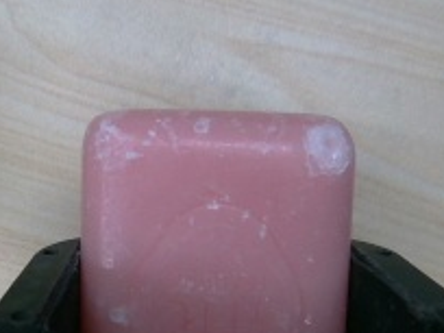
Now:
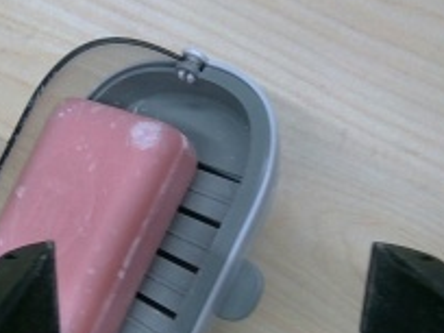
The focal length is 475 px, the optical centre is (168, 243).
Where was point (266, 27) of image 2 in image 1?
out of view
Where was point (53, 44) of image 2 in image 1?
out of view
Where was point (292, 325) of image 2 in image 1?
out of view
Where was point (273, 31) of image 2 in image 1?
out of view
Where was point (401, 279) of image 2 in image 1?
on the gripper
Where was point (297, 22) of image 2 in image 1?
out of view
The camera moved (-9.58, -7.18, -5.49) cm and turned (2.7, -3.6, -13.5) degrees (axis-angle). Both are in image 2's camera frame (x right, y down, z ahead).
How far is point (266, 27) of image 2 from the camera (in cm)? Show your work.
In image 1: out of view, so can't triangulate
Depth ≈ 20.7 cm
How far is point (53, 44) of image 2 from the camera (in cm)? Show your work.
In image 1: out of view, so can't triangulate
Depth ≈ 21.3 cm
